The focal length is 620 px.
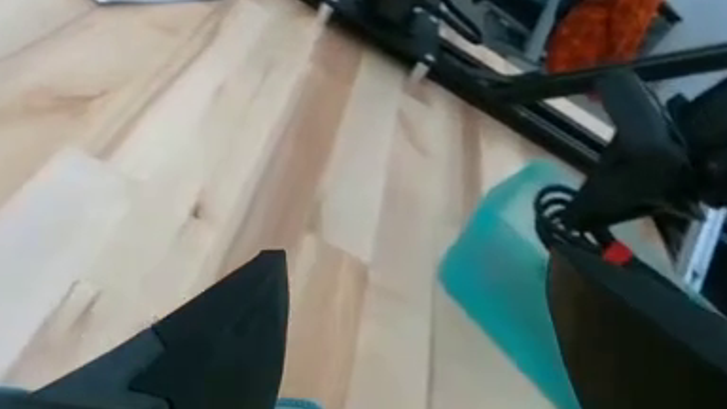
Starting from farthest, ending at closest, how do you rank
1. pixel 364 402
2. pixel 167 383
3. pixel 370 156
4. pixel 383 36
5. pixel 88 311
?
pixel 383 36, pixel 370 156, pixel 364 402, pixel 88 311, pixel 167 383

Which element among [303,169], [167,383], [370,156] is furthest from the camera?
[370,156]

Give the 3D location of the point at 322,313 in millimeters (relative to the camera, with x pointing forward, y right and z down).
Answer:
(323, -21, 56)

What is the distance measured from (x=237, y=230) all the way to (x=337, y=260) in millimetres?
62

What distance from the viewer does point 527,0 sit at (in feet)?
7.496

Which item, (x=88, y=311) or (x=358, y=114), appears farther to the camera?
(x=358, y=114)

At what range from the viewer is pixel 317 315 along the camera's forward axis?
32.0cm

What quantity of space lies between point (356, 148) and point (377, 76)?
12.8 cm

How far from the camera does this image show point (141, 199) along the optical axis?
308 millimetres

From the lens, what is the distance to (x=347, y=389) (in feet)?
0.978

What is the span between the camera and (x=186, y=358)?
6.7cm

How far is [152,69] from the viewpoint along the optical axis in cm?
38.5

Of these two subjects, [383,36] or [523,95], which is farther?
[523,95]

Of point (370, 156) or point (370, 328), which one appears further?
point (370, 156)

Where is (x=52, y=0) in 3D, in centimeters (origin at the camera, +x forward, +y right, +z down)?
(37.8, -19.7, -12.9)

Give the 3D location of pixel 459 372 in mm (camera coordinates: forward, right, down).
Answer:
(348, 53, 93)

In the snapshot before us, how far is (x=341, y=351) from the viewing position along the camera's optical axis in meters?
0.312

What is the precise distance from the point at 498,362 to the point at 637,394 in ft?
0.994

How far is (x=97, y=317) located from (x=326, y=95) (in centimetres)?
27.3

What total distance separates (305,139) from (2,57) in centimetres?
18.7

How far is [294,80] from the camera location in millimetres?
468

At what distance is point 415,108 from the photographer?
55.0cm

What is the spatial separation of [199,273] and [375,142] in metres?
0.209
